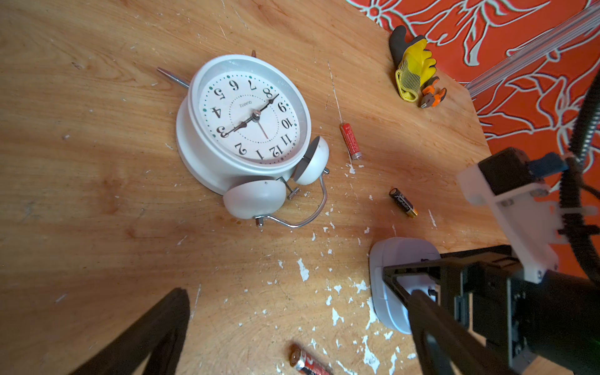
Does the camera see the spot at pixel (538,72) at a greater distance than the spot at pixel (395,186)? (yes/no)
yes
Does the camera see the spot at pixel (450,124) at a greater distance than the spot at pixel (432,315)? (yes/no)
yes
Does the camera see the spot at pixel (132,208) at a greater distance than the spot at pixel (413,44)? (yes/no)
no
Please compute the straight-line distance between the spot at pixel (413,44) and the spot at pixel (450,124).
19.6 centimeters
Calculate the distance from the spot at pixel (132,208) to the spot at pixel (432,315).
19.0 centimeters
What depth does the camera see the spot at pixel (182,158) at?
17.6 centimeters
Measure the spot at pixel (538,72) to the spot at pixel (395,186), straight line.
66.2 centimeters
